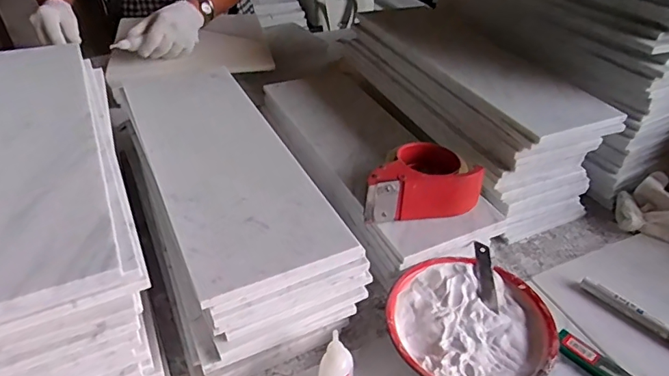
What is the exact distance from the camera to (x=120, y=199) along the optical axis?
0.442 m

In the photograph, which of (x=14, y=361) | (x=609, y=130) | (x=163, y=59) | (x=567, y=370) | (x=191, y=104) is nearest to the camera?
(x=14, y=361)

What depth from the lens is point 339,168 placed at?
2.165 ft

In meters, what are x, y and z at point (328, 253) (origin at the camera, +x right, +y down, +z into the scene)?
(-0.006, 0.061, 0.465)

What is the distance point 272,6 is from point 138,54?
1.358m

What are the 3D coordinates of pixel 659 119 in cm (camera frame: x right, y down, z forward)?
(45.1, -9.5, 65.2)

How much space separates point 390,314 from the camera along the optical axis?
1.664 feet

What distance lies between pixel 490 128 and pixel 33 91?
1.736 ft

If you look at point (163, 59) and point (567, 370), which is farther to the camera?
point (163, 59)

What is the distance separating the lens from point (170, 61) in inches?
37.42

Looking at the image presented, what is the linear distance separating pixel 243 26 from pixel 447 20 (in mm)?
456

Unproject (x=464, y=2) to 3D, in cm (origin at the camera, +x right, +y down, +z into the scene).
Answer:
(24.4, -35.0, 89.7)

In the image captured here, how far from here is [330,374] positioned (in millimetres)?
444

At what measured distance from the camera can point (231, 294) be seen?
426 mm

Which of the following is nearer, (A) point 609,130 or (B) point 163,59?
(A) point 609,130

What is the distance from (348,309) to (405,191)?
0.150 meters

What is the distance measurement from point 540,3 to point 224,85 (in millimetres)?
509

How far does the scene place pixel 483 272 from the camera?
542 millimetres

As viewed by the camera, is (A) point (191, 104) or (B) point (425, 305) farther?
(A) point (191, 104)

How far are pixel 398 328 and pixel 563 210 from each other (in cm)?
34.0

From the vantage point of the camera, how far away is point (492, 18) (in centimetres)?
84.6

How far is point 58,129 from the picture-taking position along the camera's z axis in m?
0.492

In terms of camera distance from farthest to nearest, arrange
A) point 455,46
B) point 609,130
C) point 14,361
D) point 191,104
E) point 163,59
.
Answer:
point 163,59 > point 455,46 > point 191,104 > point 609,130 > point 14,361
